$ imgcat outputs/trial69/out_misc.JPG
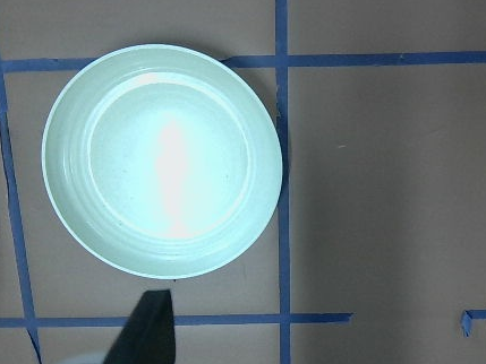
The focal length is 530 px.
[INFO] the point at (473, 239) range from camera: 0.463 m
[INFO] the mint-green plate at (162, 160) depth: 0.463 m
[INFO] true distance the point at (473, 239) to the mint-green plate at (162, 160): 0.285 m
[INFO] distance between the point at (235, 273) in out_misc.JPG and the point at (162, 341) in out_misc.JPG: 0.355 m
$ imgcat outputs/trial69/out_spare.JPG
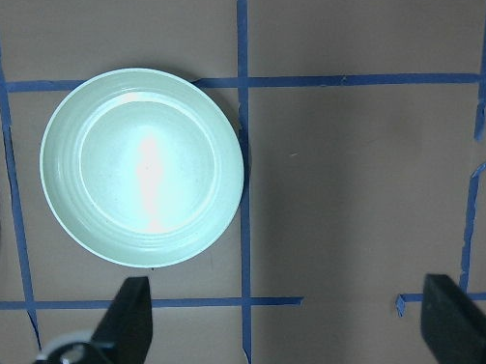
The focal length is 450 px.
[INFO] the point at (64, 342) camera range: 0.514 m
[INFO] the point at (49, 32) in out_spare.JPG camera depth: 0.434 m
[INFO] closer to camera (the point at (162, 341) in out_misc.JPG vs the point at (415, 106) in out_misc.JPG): the point at (162, 341) in out_misc.JPG
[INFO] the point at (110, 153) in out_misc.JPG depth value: 0.464 m
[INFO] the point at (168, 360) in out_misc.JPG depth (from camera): 0.143 m
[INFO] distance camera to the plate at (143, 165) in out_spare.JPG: 0.459 m
